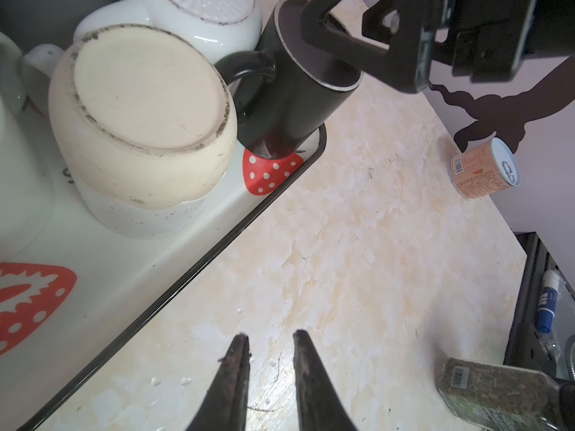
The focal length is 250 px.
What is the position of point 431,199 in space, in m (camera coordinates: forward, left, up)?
(0.387, -0.210, 0.022)

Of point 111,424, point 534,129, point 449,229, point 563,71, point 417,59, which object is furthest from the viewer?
point 534,129

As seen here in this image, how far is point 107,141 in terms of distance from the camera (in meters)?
0.09

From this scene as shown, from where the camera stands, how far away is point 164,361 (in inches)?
6.47

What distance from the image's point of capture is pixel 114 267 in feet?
0.53

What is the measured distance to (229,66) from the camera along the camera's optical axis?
153 millimetres

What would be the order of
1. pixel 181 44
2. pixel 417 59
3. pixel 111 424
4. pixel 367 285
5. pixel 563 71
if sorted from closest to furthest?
pixel 417 59, pixel 181 44, pixel 111 424, pixel 367 285, pixel 563 71

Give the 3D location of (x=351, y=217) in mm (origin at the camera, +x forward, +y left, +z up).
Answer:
(292, -72, -1)

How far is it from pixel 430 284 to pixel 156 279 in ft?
1.03

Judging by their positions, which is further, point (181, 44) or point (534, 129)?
point (534, 129)

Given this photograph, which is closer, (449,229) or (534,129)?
(449,229)

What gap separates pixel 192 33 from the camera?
5.46 inches

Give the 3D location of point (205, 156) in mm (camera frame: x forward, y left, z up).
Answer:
(116, 39, 26)

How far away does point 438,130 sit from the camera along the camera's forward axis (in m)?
0.47

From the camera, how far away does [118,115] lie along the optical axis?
0.323ft

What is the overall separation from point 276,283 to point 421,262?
0.21 meters

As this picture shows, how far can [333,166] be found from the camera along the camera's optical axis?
0.30 m

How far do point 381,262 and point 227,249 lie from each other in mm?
182

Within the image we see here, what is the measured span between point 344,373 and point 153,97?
0.807 ft

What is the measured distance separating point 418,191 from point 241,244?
284mm

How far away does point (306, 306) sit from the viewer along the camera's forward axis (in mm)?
231

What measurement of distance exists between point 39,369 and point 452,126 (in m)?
0.68

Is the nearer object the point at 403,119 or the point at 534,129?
the point at 403,119
